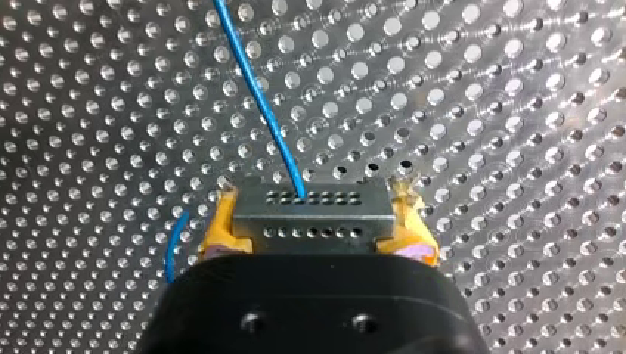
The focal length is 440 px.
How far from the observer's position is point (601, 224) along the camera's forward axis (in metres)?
0.25

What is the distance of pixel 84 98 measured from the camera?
295 millimetres

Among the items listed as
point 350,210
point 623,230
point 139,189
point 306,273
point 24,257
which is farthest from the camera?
point 24,257

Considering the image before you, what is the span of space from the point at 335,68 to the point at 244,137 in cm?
7.4

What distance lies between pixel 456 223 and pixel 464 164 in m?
0.04

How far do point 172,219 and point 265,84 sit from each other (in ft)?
0.41

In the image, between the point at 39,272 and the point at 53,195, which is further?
the point at 39,272

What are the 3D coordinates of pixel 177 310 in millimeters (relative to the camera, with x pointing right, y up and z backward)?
(-23, -22, -77)

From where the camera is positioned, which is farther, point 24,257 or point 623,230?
point 24,257

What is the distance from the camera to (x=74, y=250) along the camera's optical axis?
1.149 feet

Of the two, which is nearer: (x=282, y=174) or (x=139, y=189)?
(x=282, y=174)

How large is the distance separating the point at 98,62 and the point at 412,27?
0.20 m

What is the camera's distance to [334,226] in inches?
4.63

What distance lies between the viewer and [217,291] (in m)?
0.08

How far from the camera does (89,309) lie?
14.68 inches

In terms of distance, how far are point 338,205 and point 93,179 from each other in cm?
25.8

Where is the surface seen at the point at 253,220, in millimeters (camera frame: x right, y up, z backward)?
(-16, -10, -119)

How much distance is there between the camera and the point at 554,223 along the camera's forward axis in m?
0.26

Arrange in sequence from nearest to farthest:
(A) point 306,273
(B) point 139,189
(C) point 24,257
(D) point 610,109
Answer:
(A) point 306,273, (D) point 610,109, (B) point 139,189, (C) point 24,257

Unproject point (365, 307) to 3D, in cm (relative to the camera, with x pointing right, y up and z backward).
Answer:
(0.9, -2.1, -7.6)

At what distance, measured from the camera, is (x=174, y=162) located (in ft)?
0.98

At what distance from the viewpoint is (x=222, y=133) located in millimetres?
284

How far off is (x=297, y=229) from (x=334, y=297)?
0.04m
